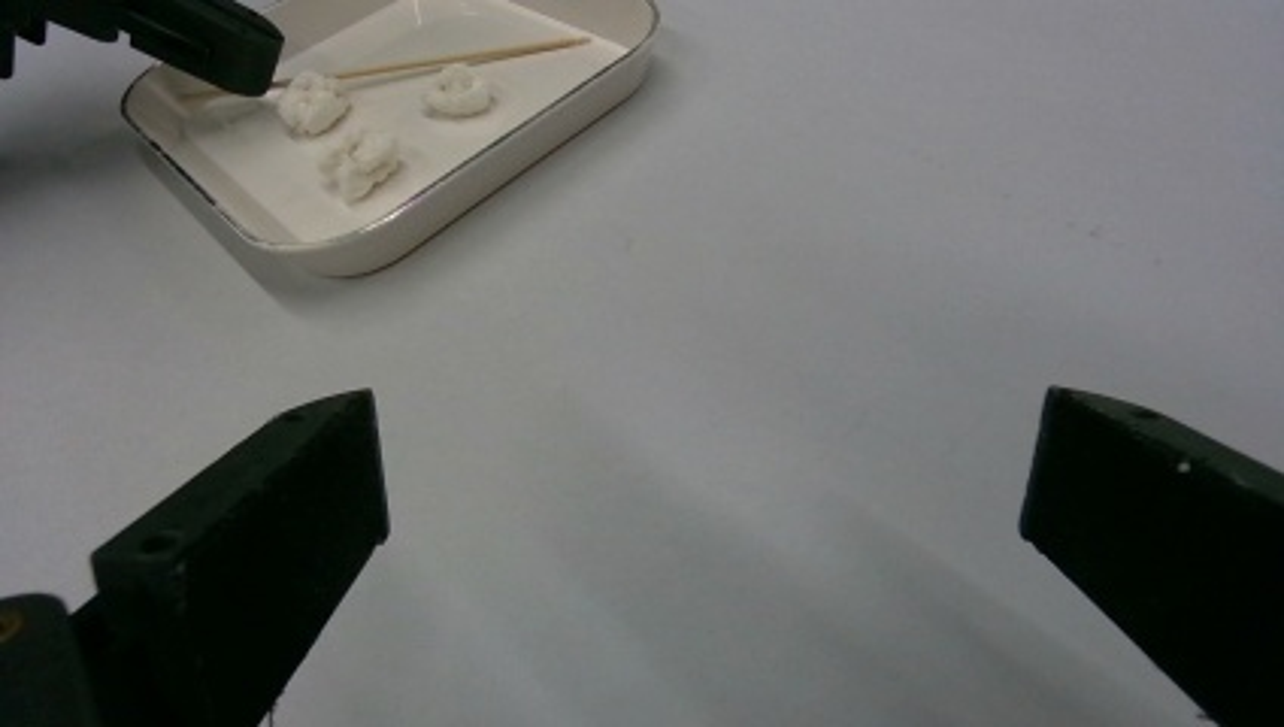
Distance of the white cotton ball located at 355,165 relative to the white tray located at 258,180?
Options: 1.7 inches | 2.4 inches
1.7 inches
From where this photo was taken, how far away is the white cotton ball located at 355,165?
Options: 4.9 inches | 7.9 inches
7.9 inches
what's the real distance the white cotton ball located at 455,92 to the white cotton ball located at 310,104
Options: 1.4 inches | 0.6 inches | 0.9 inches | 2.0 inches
2.0 inches
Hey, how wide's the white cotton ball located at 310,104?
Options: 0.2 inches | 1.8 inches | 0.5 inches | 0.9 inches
0.9 inches
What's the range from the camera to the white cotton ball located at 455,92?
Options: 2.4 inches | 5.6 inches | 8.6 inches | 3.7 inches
8.6 inches
